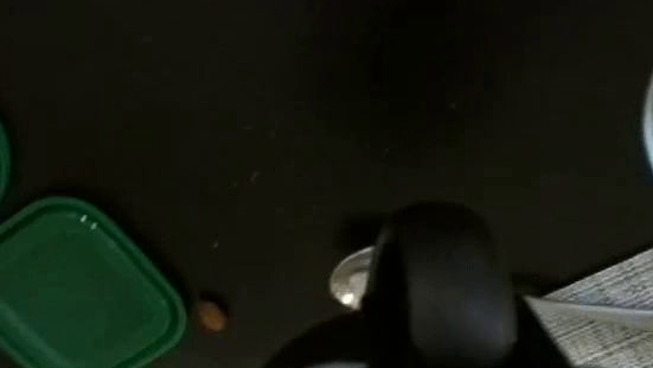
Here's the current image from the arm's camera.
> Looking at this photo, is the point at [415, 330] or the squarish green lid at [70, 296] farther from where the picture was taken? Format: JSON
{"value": "squarish green lid at [70, 296]"}
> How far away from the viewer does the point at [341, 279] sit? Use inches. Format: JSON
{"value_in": 14.1}
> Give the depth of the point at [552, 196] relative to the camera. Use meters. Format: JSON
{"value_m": 0.353}
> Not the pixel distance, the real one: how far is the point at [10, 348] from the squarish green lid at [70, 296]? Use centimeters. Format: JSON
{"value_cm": 4.6}
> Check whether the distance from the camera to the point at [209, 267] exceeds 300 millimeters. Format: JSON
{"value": true}
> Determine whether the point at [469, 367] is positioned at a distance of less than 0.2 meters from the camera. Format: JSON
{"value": true}
